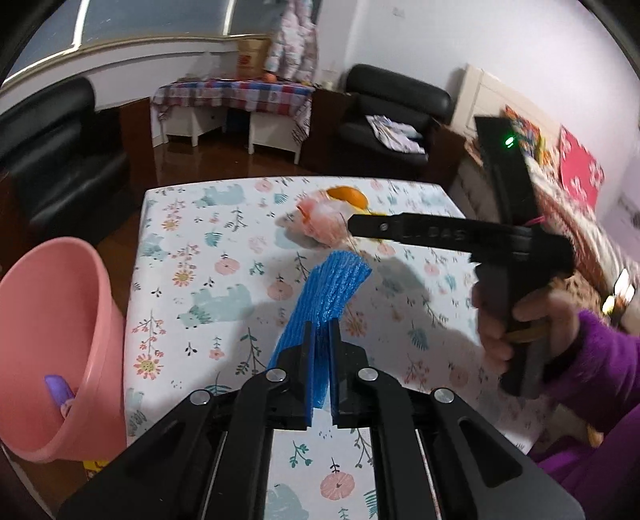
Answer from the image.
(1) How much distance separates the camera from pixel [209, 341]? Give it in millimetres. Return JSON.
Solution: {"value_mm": 168}
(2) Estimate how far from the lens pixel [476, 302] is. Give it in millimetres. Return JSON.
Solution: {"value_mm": 162}
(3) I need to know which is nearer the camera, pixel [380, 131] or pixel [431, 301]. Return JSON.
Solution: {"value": "pixel [431, 301]"}
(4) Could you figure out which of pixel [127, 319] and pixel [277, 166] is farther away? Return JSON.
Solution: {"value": "pixel [277, 166]"}
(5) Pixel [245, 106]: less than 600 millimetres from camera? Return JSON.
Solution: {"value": false}
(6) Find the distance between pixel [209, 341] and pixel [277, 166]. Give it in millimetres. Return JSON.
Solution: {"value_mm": 1501}
